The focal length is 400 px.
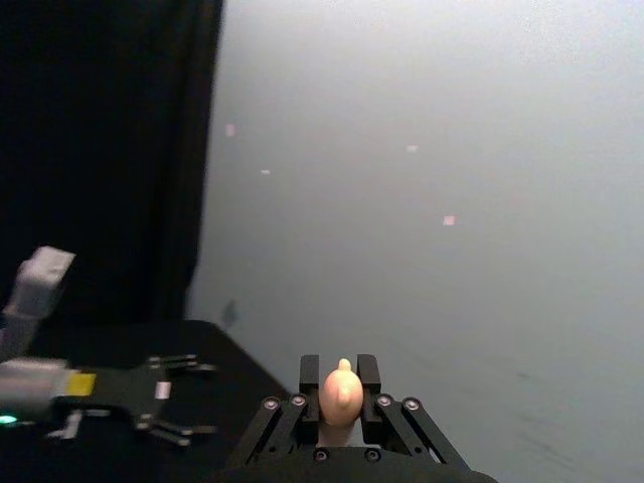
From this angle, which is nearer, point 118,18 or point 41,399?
point 41,399

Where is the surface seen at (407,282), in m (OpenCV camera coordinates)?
(0.116, 0.054, 0.530)

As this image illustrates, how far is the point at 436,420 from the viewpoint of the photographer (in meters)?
0.49

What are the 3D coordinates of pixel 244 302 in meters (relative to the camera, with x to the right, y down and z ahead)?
(-0.162, 0.129, 0.845)

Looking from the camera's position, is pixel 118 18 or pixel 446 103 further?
pixel 118 18

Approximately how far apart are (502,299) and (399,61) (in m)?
0.35

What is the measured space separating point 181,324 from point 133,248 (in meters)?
0.26

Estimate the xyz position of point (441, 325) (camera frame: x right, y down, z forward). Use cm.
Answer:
(15.0, 10.4, 48.9)

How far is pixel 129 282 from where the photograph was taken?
1.02 metres

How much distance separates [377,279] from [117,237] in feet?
2.34

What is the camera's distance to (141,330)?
824 mm

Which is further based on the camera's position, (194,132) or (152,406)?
(194,132)

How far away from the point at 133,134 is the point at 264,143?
35.8 cm

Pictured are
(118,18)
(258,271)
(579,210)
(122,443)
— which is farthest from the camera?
(118,18)

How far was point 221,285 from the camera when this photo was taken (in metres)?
0.92

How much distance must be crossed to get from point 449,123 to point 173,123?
2.428 ft

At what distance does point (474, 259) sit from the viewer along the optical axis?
0.46 metres

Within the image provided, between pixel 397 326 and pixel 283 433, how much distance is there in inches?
16.81

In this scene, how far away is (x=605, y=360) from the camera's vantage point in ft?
1.18

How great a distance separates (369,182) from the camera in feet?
1.94

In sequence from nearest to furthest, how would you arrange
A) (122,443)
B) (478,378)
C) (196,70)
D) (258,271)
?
(478,378), (122,443), (258,271), (196,70)

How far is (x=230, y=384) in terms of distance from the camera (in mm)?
684

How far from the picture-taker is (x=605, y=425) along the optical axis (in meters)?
0.36
